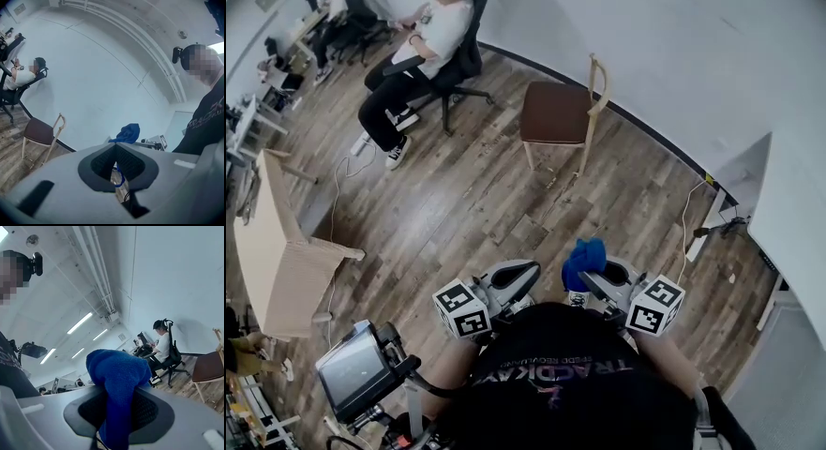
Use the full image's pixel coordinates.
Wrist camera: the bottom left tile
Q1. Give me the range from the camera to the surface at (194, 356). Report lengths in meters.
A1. about 1.141 m

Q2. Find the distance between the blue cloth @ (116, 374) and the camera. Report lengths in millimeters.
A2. about 76 mm

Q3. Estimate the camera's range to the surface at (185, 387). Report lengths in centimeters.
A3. about 79.1 cm

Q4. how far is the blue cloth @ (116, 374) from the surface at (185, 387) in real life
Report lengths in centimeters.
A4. about 148.0 cm

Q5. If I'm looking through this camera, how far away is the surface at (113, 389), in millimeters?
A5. about 72 mm

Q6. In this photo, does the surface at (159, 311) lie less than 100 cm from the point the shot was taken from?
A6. no

